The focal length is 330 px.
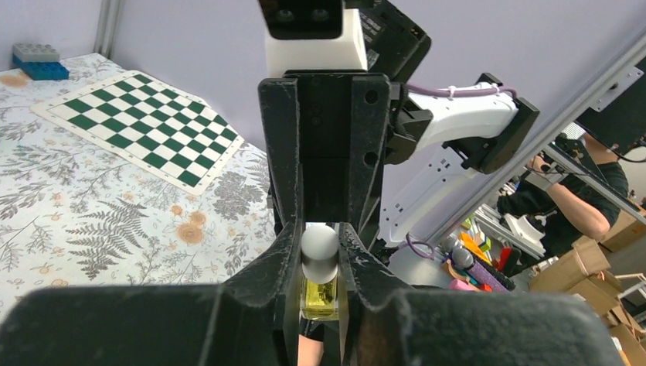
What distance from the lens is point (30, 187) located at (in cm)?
48.9

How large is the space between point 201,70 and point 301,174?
2.606 ft

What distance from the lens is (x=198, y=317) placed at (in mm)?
33

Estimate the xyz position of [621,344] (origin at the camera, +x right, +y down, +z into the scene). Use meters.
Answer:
(2.346, 1.269, 2.561)

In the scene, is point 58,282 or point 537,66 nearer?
point 58,282

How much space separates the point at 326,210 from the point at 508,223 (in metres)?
1.44

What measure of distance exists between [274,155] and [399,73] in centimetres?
15.2

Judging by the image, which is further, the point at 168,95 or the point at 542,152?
the point at 542,152

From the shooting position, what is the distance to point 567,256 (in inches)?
112.07

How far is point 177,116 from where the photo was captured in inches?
31.88

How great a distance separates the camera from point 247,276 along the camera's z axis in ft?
0.28

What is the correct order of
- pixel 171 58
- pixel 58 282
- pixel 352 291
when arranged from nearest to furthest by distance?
pixel 352 291 < pixel 58 282 < pixel 171 58

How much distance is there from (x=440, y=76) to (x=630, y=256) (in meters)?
4.52

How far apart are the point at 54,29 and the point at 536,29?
1.01 metres

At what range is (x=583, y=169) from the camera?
0.89 metres

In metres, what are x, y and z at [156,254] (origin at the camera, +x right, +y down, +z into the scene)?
(-0.259, 0.112, 0.513)

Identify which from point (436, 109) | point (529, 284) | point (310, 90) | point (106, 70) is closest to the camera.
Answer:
point (310, 90)

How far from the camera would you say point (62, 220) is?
47.6 centimetres

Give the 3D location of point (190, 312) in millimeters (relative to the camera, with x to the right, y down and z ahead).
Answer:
(-13, 13, 32)

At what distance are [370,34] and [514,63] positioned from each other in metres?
0.63

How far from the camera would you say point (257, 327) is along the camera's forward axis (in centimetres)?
4.8

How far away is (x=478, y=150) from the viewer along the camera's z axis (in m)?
0.49

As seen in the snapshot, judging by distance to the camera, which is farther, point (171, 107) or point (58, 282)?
point (171, 107)
